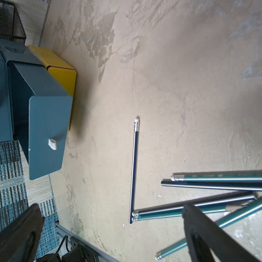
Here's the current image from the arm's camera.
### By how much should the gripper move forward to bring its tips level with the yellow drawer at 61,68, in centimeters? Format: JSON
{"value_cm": 31.5}

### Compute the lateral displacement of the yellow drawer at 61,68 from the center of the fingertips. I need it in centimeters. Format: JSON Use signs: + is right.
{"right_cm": -12.5}

